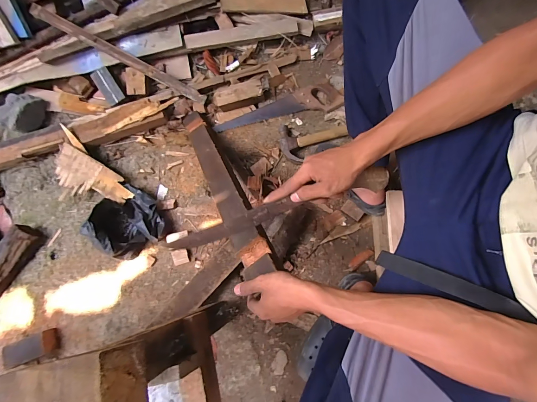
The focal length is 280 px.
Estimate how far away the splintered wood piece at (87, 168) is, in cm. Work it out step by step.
Endpoints: (61, 130), (134, 195)
Physical span: about 27.5 cm
Span in the image = sqrt((134 - 61)^2 + (195 - 130)^2) = 98 px
Distance from the camera = focal length * physical span / span in the image = 280 * 27.5 / 98 = 78.6 cm
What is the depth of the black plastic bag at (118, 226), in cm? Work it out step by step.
Endpoints: (93, 244), (157, 201)
Physical span: about 20.0 cm
Span in the image = sqrt((157 - 93)^2 + (244 - 201)^2) = 77 px
Distance from the camera = focal length * physical span / span in the image = 280 * 20.0 / 77 = 72.7 cm
